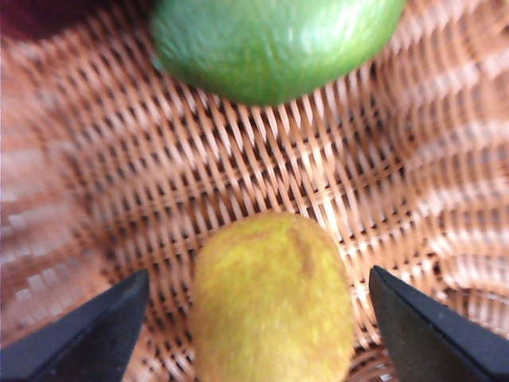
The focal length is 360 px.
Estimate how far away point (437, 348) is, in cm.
8.3
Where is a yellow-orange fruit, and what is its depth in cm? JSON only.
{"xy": [270, 298], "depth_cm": 10.7}
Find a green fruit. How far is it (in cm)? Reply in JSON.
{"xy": [274, 44], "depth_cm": 10.2}
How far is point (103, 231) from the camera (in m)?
0.151
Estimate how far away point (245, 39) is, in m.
0.102
